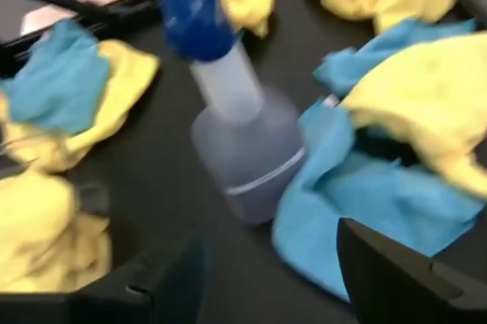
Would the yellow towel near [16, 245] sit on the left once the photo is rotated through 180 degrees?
no
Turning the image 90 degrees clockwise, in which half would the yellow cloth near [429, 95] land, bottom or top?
bottom
